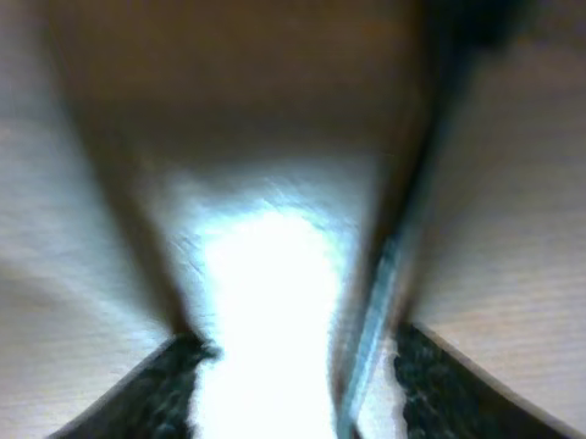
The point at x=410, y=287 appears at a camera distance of 4 inches.
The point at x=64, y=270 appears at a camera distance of 3 inches.
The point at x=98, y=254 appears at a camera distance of 3 inches.
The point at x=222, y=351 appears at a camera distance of 4 inches.
